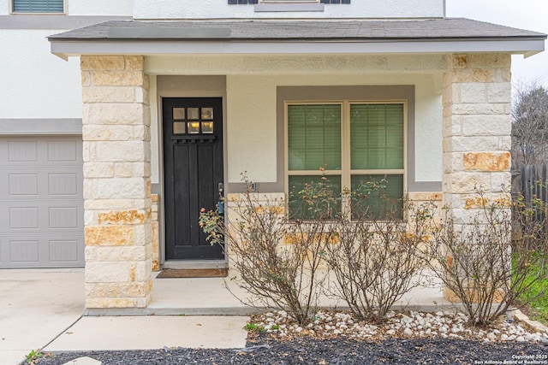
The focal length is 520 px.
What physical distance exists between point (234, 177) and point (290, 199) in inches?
36.6

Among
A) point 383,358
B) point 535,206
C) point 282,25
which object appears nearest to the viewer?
point 383,358

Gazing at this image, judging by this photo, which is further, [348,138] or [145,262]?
[348,138]

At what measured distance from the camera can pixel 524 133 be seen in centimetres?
1744

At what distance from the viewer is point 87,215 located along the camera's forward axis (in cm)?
578

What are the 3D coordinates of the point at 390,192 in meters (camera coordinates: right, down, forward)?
(1.79, 0.16, 8.00)

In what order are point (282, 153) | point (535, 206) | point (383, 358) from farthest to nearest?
point (282, 153) → point (535, 206) → point (383, 358)

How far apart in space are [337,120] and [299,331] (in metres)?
3.79

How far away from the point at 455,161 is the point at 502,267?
4.14 ft

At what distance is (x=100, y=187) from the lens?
18.9ft

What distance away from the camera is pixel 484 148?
19.0 feet

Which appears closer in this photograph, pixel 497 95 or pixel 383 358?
pixel 383 358

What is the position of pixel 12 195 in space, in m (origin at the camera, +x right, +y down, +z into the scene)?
(-4.22, 0.21, 8.35)

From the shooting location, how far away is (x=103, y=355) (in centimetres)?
467

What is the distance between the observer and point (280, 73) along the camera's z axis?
608 centimetres

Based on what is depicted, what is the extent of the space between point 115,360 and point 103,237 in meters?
1.64

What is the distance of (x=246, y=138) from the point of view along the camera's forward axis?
789 centimetres

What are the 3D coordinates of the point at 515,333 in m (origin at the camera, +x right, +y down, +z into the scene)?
(2.41, 1.51, 5.16)

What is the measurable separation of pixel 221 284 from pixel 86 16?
4704mm

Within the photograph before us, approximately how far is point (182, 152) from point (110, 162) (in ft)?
7.88

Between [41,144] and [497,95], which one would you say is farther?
[41,144]

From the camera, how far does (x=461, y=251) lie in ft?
17.4

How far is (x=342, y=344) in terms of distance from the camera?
488 centimetres
